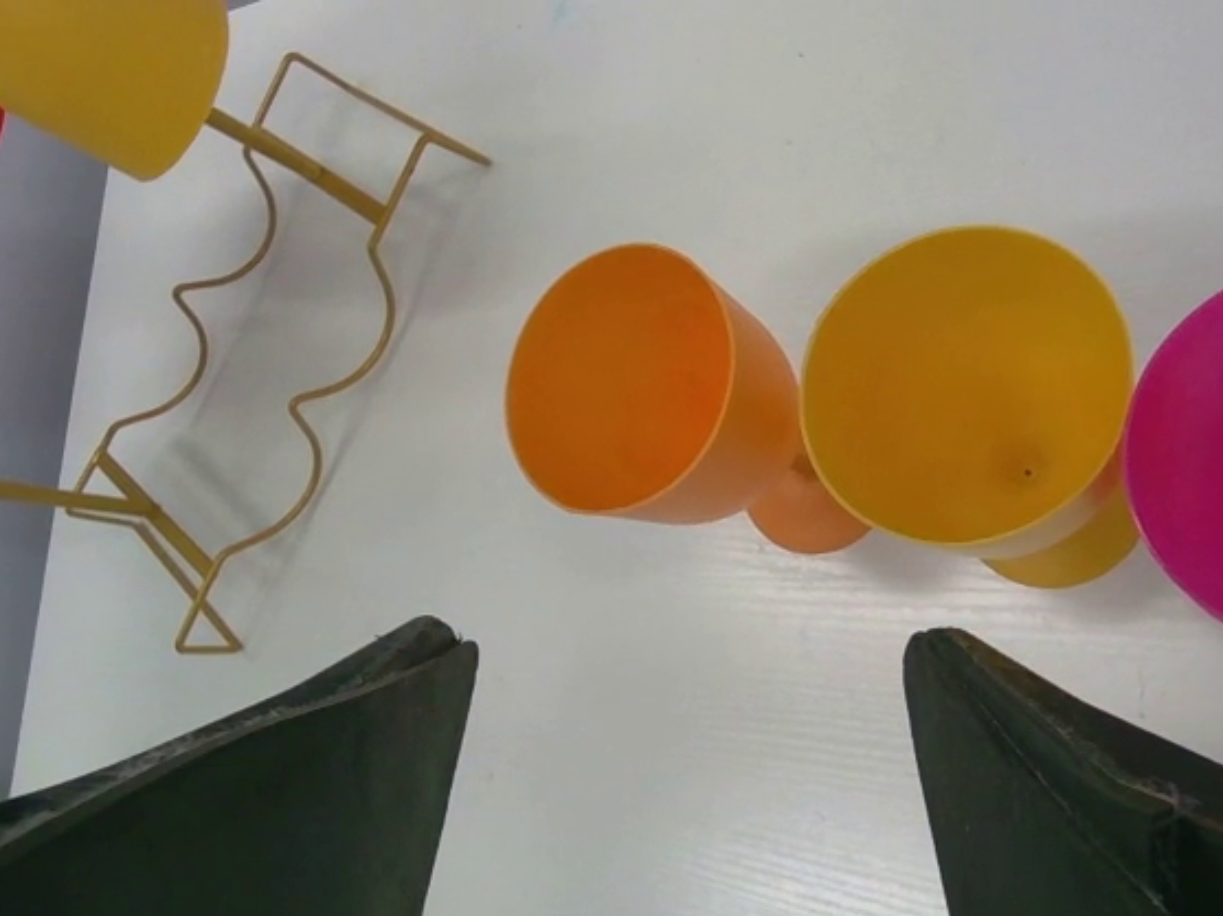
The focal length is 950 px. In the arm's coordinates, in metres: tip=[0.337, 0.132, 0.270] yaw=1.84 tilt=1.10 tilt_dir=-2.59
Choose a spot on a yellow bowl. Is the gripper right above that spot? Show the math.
Yellow bowl: pixel (965, 389)
Spot straight below the gripper: (1013, 657)
Error right in the picture ~ 0.009 m, after correcting for the viewing angle (in raw pixels, the point is left of the landing spot)
Error up in the picture ~ 0.082 m
Picture right, in the arm's axes = (cos(yaw), sin(yaw)) = (cos(1.84), sin(1.84)) = (-0.266, 0.964)
Picture up, in the arm's axes = (-sin(yaw), cos(yaw)) = (-0.964, -0.266)
Move = error right * picture right + error up * picture up = 0.009 * (-0.266, 0.964) + 0.082 * (-0.964, -0.266) = (-0.081, -0.013) m
Target = tip + move = (0.337, 0.132) + (-0.081, -0.013) = (0.256, 0.119) m
Distance to move = sqrt((-0.081)**2 + (-0.013)**2) = 0.082 m
Lined up (within 0.02 m)? 0.082 >= 0.02, so no
